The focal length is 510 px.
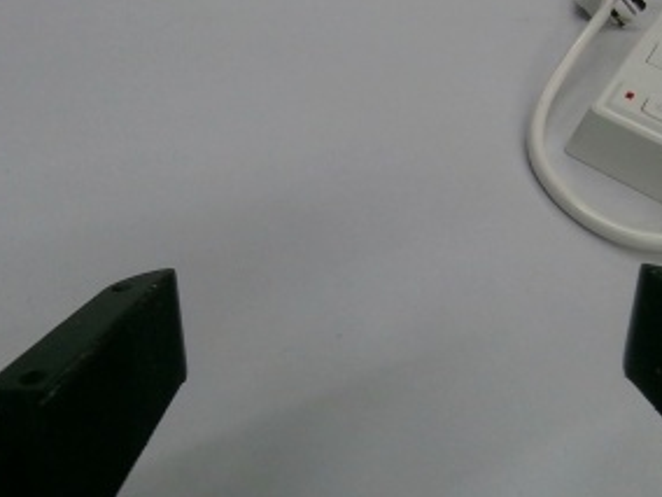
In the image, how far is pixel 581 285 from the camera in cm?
17.7

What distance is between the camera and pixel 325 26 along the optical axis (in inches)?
10.74

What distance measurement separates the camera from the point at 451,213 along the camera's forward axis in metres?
0.192

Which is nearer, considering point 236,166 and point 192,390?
point 192,390

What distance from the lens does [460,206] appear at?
0.641 feet

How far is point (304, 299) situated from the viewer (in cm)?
16.1

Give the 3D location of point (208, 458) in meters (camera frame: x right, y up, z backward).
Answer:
(-0.031, -0.053, -0.127)

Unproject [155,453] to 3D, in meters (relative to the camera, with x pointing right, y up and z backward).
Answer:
(-0.044, -0.051, -0.127)

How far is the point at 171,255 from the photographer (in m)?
0.166

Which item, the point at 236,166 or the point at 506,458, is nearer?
the point at 506,458

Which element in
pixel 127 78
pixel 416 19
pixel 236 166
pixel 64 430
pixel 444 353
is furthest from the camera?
pixel 416 19

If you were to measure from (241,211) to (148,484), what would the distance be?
9.3 cm

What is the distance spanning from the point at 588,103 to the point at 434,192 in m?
0.118

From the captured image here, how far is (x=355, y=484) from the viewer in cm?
12.7

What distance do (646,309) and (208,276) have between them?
121 mm

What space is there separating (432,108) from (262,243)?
11.4 cm

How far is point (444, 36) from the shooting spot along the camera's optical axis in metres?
0.283

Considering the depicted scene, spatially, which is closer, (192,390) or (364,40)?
(192,390)

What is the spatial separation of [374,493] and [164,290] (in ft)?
0.254

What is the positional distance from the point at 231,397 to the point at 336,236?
0.220 ft

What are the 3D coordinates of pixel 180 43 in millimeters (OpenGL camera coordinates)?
(-71, 98, -246)

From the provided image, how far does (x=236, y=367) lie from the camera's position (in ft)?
0.472

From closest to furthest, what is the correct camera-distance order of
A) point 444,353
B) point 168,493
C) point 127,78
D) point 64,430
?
point 64,430 < point 168,493 < point 444,353 < point 127,78
